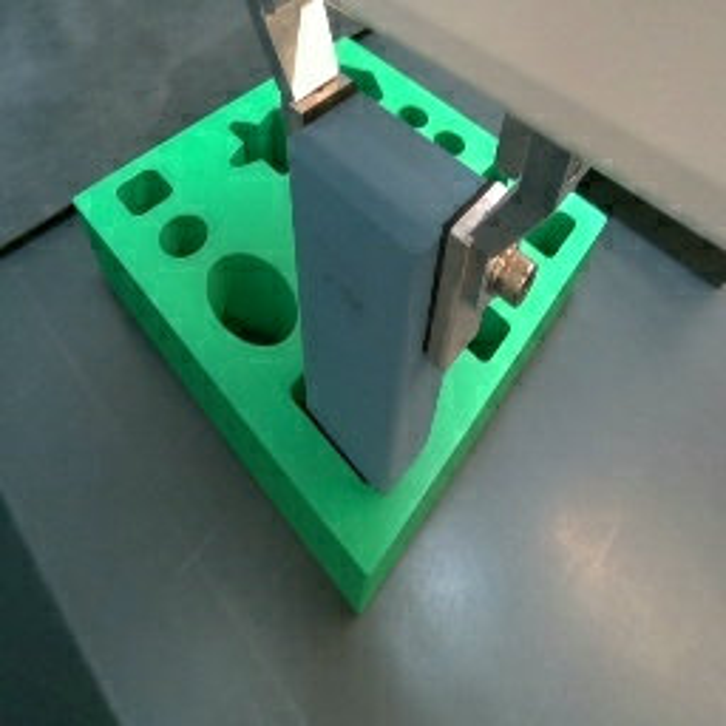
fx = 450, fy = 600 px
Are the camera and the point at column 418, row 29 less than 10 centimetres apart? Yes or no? yes
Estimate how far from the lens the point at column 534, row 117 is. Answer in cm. 7.0 centimetres
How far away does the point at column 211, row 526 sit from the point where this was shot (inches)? 8.7 inches
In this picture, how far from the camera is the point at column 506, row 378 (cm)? 22.7 centimetres
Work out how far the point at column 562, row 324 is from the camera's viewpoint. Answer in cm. 29.9 centimetres
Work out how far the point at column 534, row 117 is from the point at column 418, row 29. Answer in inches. 0.9 inches
